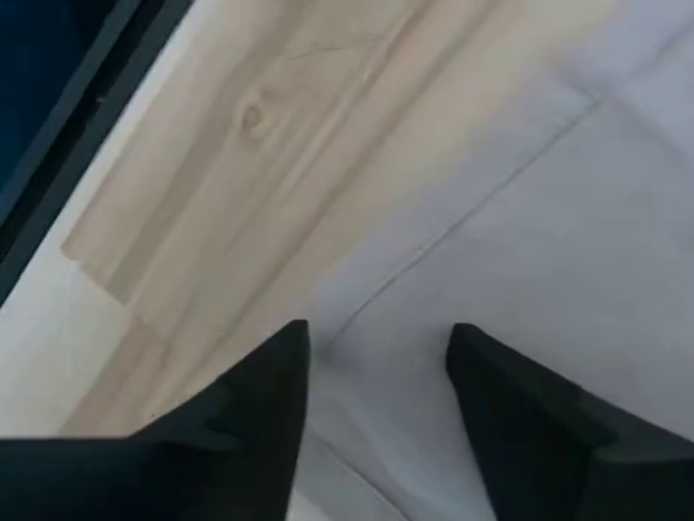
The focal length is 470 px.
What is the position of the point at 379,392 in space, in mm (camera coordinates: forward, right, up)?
(97, 7, -28)

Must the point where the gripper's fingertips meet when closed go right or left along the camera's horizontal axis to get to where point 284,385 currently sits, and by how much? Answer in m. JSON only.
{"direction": "left", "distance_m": 0.019}

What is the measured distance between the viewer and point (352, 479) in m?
0.098

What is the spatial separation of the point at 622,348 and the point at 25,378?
13.3cm

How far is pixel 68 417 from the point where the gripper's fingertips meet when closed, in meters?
0.078

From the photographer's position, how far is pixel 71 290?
108mm

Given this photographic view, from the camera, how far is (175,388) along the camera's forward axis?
0.104 m

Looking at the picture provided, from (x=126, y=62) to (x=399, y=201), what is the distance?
0.215ft

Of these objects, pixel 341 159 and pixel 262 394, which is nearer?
pixel 262 394

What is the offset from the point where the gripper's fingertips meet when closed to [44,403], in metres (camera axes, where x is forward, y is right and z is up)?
(0.001, -0.082, -0.016)

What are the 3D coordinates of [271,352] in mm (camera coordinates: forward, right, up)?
(85, -14, -17)

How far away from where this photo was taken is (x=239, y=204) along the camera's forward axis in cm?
10.0

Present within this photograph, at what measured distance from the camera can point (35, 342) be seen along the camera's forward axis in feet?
0.361

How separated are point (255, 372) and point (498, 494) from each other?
0.050 metres

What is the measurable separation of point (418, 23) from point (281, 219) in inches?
1.90

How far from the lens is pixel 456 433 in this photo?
9.5 centimetres

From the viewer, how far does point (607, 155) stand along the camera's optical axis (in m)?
0.088

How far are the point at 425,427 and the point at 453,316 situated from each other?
24 mm

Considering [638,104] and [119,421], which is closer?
[638,104]

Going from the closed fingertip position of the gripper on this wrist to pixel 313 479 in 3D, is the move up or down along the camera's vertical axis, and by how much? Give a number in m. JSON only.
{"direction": "down", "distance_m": 0.028}

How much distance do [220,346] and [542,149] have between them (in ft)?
0.256

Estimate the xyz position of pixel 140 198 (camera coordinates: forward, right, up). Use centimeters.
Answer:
(10.4, -4.7, 1.4)

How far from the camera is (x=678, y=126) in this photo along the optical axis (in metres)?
0.086

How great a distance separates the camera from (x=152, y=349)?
105 millimetres
